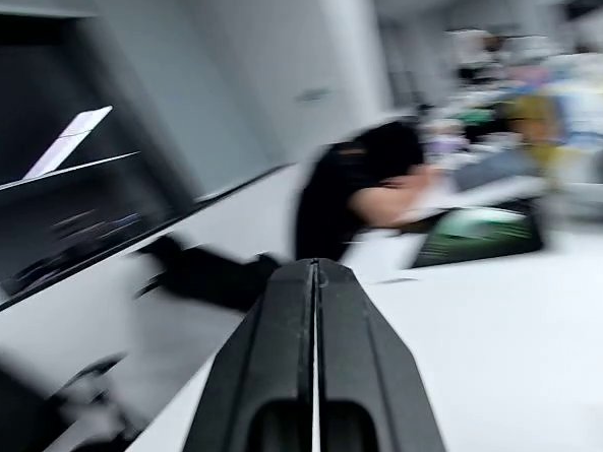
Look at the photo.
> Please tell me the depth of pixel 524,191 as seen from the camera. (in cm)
70.4
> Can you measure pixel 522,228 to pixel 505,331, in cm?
29.1
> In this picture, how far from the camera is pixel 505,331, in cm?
34.5
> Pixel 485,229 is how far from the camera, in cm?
60.4
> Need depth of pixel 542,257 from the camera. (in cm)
44.9
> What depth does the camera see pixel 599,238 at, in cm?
43.5
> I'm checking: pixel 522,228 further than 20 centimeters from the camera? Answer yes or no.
yes
